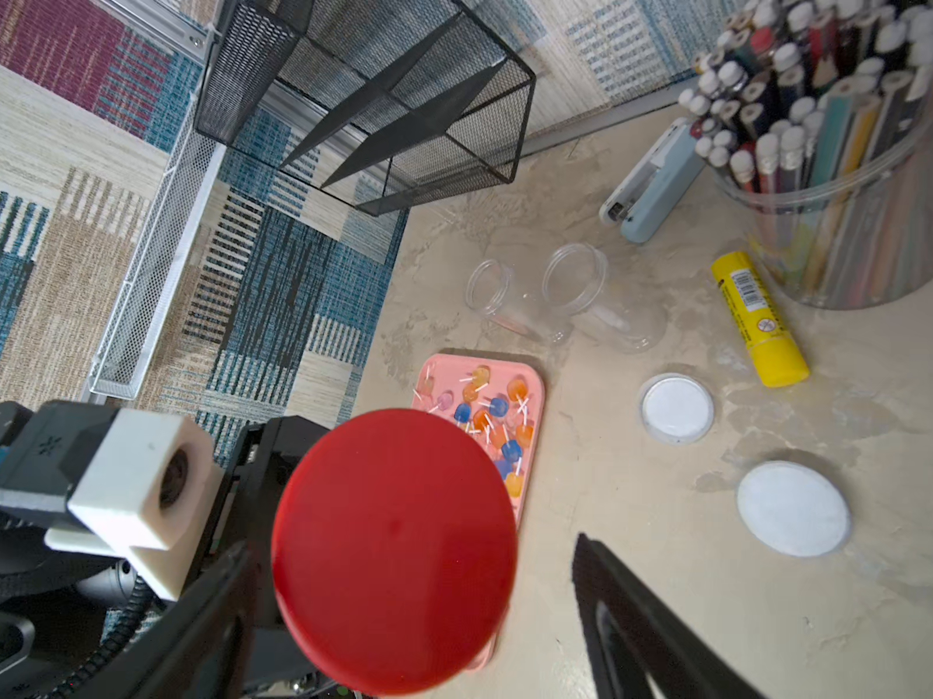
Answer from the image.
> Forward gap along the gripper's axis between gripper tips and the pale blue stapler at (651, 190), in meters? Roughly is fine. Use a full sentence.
Moving straight along its axis, the tool tip reaches the level of the pale blue stapler at (651, 190) after 0.33m.
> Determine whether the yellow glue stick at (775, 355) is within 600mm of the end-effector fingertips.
yes
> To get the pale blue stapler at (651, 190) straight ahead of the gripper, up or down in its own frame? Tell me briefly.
Move up.
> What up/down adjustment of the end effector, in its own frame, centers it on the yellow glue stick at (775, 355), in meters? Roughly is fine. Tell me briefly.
It's 0.04m down.
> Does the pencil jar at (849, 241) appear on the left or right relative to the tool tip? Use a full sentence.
Relative to my fingers, the pencil jar at (849, 241) is on my right.
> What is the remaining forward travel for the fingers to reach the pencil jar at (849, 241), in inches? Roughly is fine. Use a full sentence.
The fingertips would draw even with the pencil jar at (849, 241) after a forward move of 6in.
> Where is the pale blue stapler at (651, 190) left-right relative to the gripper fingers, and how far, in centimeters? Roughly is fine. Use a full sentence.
Laterally, the pale blue stapler at (651, 190) lies away from the gripper tips by 22cm right.
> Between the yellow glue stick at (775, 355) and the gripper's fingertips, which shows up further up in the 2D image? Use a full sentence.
The yellow glue stick at (775, 355) is further up in the 2D image.
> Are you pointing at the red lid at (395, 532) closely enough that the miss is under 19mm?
yes
